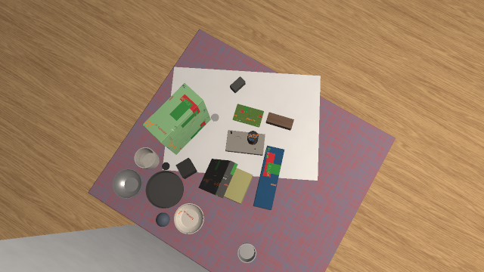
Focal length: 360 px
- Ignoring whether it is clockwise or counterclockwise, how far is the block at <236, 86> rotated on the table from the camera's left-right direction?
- 43 deg
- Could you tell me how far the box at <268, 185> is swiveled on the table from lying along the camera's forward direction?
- 17 deg
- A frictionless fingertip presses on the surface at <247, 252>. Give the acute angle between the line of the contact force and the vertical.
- 1 deg
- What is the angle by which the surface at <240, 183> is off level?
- 0 deg
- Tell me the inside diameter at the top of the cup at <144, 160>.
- 5.4 centimetres
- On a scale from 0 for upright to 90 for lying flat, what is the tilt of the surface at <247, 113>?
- 90 deg
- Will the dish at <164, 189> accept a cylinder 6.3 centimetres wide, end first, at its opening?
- yes
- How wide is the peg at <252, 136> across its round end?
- 3.1 centimetres
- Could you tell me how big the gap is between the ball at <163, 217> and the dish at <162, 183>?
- 1.2 centimetres
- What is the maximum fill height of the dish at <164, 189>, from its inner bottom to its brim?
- 2.0 centimetres
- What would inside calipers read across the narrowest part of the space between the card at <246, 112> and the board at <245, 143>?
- 2.3 centimetres
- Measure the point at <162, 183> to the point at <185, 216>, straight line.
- 11.6 centimetres
